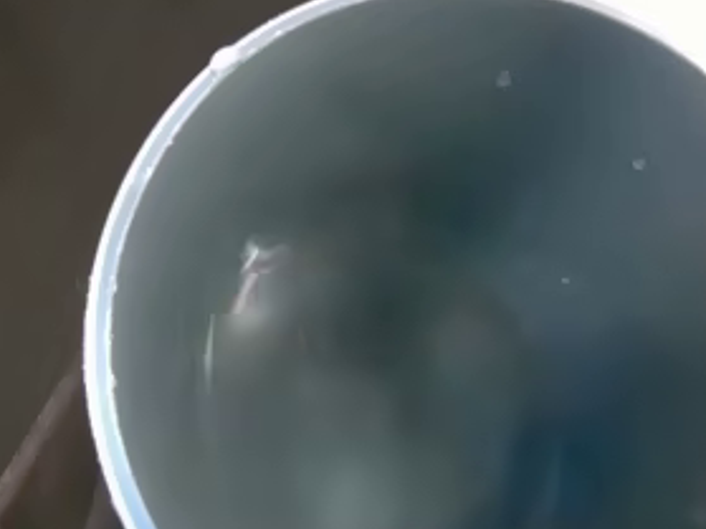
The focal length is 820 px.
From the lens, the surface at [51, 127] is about 13 in away.
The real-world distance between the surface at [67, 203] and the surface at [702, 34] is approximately 14 in.
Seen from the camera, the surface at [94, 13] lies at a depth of 13 in.
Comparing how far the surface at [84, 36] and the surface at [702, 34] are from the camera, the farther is the surface at [702, 34].
